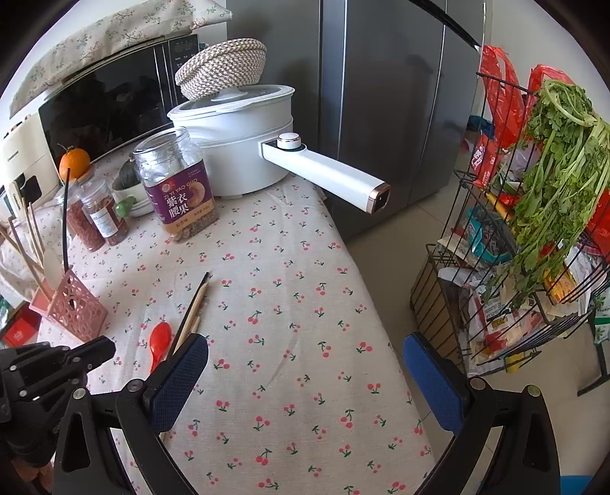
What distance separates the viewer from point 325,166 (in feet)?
0.90

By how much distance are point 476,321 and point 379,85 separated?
0.50 meters

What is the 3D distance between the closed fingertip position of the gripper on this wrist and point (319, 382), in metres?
0.11

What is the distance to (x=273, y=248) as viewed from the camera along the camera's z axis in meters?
0.33

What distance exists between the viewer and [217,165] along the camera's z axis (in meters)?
0.33

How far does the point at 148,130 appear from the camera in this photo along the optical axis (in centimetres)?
42.0

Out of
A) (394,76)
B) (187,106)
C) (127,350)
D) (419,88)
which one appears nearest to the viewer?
(127,350)

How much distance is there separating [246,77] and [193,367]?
0.42m

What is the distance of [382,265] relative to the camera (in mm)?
704

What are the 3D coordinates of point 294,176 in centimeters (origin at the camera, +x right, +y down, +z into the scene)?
(-2.5, -18.5, 45.1)

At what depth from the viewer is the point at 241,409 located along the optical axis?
0.629ft

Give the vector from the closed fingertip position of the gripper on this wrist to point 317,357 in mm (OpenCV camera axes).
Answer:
(10, 55, 98)

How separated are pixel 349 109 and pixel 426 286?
417 mm

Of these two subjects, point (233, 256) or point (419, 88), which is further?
point (419, 88)

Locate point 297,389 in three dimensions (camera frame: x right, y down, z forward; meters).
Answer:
(-0.009, 0.118, 0.206)

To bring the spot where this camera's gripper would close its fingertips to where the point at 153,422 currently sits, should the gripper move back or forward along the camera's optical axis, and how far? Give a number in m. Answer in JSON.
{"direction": "back", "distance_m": 0.077}

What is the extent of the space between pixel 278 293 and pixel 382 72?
50.4cm

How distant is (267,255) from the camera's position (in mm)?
320

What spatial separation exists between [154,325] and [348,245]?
621mm

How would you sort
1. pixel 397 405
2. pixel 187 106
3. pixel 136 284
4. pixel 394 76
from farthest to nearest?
pixel 394 76
pixel 187 106
pixel 136 284
pixel 397 405

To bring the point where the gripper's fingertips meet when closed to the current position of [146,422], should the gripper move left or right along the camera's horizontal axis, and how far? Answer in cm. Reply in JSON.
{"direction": "left", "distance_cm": 4.9}

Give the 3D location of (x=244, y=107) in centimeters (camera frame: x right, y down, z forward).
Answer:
(-8.6, -22.1, 26.0)

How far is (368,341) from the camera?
235 mm

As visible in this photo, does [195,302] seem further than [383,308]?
No

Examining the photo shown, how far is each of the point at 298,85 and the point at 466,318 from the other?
0.60m

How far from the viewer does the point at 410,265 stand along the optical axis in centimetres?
70.8
